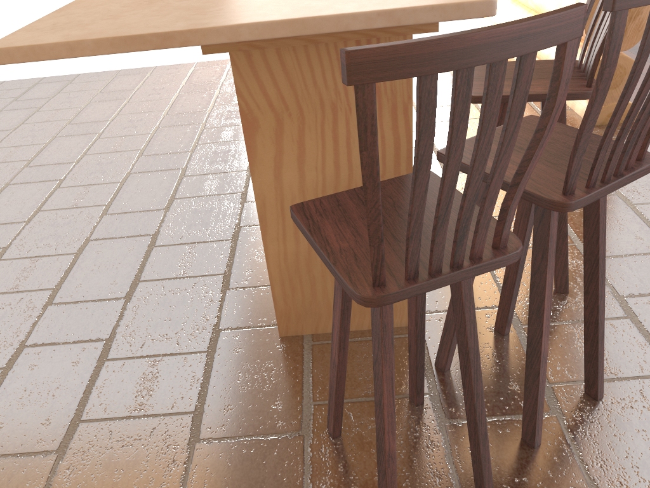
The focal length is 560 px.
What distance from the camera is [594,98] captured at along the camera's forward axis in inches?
44.0

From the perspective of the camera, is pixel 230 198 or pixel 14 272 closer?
pixel 14 272

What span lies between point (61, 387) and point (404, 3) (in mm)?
1805

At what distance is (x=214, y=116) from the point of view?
14.8 feet

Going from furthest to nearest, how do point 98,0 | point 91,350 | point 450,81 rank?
point 450,81, point 91,350, point 98,0

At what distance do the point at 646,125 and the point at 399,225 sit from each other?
0.63 meters

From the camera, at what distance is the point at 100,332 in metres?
2.38

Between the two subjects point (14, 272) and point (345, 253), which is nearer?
point (345, 253)

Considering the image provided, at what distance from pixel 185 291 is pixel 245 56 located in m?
1.26

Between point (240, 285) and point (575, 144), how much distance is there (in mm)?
1681

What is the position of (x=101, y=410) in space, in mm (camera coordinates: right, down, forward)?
(-798, 595, 2009)

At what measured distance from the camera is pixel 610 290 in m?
2.31

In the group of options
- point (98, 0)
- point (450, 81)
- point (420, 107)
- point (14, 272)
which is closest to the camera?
point (420, 107)

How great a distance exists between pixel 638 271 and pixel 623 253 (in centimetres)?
14

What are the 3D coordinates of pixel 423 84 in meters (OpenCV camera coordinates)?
(0.14, -0.23, 0.80)

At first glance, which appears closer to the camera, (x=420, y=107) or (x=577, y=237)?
(x=420, y=107)

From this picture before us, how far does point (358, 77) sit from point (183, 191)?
2.80 m

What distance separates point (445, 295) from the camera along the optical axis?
2375 millimetres

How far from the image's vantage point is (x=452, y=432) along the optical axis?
1.80 metres

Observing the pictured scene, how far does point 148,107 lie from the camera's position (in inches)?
190

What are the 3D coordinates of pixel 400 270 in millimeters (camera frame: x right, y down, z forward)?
(149, 52, 1114)

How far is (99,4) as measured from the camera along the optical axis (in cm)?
169

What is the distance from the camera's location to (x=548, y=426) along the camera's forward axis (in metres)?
1.79
